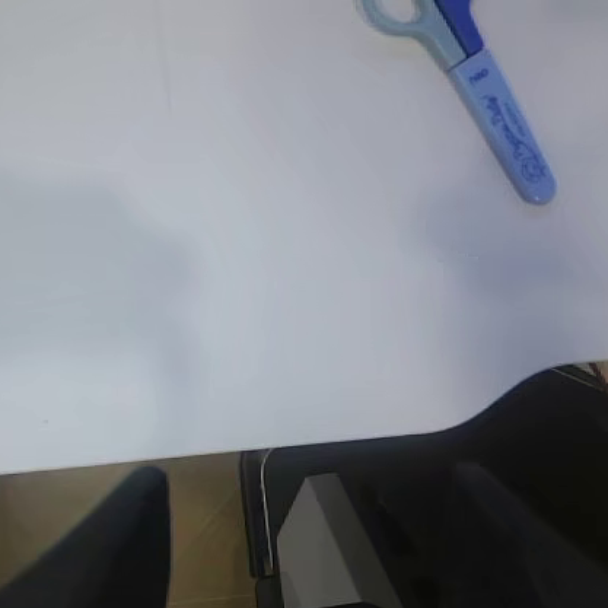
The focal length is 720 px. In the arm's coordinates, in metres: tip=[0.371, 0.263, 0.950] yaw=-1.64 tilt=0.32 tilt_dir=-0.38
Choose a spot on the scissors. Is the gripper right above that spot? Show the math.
Scissors: at (443, 25)
Where the gripper would land: (256, 374)
Error right in the image ≈ 0.075 m
Error up in the image ≈ 0.145 m
Image right, in the arm's axes = (cos(yaw), sin(yaw)) = (cos(-1.64), sin(-1.64)) = (-0.069, -0.998)
Image up, in the arm's axes = (-sin(yaw), cos(yaw)) = (0.998, -0.069)
Move = error right · image right + error up · image up = 0.075 · (-0.069, -0.998) + 0.145 · (0.998, -0.069) = (0.140, -0.085) m
Target = tip + move = (0.371, 0.263) + (0.140, -0.085) = (0.511, 0.178) m
Length of the move = √(0.140² + (-0.085)²) = 0.164 m
Lined up (within 0.02 m)? 0.164 ≥ 0.02, so no
